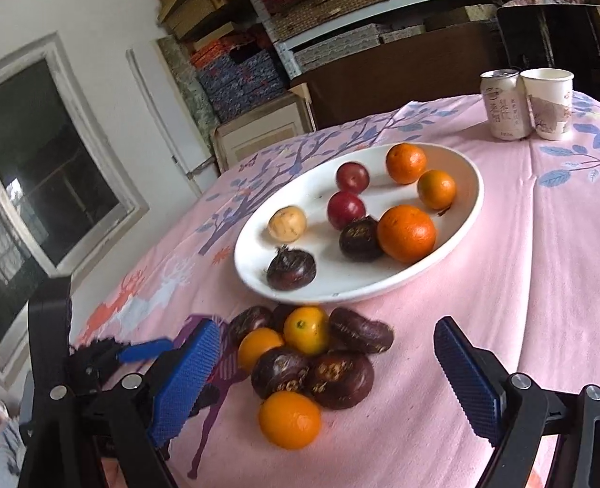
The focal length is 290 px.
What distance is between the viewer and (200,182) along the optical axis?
5.177 feet

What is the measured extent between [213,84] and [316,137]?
121.6cm

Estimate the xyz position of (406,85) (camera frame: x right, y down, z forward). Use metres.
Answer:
(0.404, -0.622, 0.976)

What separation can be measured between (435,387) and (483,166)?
0.845 feet

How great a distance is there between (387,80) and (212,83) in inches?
39.75

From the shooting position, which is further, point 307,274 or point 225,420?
point 307,274

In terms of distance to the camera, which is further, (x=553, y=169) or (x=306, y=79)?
(x=306, y=79)

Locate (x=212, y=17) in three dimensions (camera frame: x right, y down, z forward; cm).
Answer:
(-51.5, -122.6, 121.0)

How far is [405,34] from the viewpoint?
89.3 cm

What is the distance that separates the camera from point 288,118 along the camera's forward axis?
49.79 inches

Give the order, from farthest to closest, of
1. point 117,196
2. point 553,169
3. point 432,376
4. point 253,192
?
1. point 117,196
2. point 253,192
3. point 553,169
4. point 432,376

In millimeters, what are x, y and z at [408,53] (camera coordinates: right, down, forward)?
(395, -732, 896)

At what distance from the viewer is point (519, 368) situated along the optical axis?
11.7cm

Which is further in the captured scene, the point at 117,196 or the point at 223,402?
the point at 117,196

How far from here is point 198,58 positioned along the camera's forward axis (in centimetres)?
139.8

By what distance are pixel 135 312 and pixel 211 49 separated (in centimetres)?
154.5

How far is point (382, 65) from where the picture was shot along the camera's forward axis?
0.976m

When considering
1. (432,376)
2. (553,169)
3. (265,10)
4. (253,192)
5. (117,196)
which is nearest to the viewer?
(432,376)

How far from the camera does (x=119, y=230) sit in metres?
1.248

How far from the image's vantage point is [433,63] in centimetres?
86.9

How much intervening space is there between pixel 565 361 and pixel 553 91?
29.7 centimetres

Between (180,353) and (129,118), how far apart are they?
1559 mm

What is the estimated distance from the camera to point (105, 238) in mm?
1218
